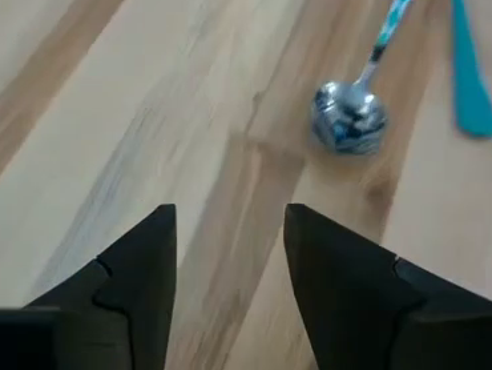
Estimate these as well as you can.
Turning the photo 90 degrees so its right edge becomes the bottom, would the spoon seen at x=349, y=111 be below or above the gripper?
Below

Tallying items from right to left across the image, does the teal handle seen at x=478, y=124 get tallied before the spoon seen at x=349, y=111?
Yes

